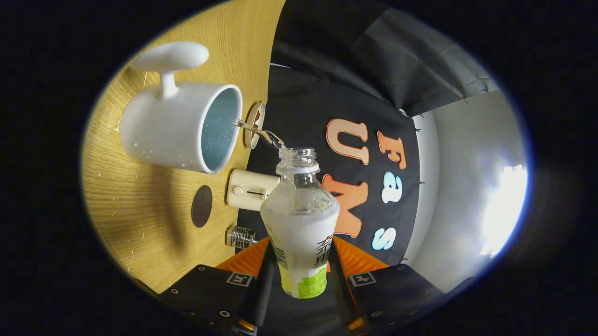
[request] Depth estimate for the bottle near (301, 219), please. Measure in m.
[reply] About 0.088 meters from the camera.
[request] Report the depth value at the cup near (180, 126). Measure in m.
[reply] Maybe 0.050 meters.
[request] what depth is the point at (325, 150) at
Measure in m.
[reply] It's about 0.787 meters away.
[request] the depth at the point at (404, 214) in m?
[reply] Close to 0.941 meters.
